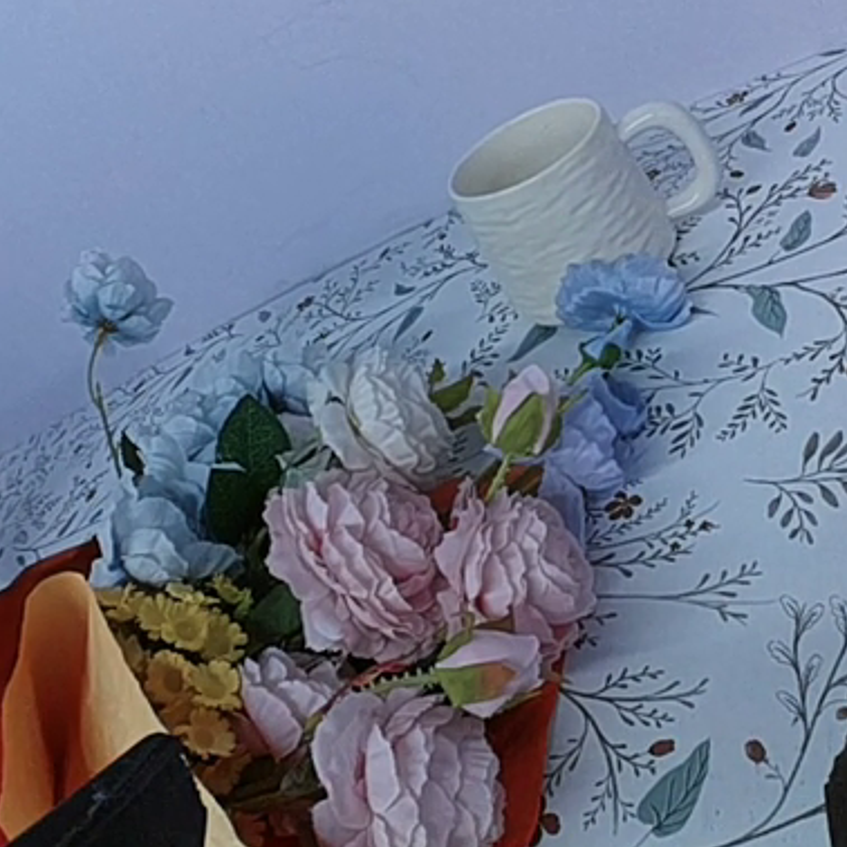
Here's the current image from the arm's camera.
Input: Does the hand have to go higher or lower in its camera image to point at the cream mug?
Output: up
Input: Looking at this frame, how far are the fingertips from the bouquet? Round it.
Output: 16 centimeters
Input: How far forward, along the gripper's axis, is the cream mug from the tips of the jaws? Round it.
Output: 29 centimeters
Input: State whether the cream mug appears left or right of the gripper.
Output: right
